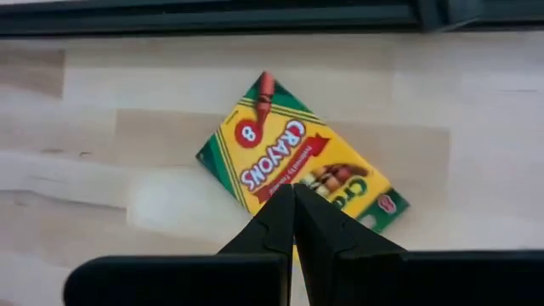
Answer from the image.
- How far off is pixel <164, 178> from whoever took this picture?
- 20 cm or so.
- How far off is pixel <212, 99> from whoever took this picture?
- 19 cm or so.
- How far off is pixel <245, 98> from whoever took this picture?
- 17 cm or so.
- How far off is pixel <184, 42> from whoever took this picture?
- 19 cm or so.
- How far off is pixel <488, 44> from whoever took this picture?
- 14 cm or so.
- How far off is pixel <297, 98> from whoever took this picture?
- 17 cm or so.
